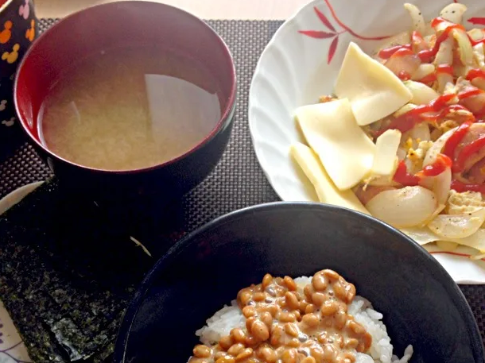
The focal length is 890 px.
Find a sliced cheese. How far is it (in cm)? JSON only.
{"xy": [337, 141], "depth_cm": 47.3}
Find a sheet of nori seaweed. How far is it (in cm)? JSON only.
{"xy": [61, 280], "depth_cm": 44.6}
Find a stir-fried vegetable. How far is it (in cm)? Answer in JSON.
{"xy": [450, 133], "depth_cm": 46.8}
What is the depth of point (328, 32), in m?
0.507
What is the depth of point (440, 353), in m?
0.400
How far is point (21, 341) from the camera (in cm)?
44.3
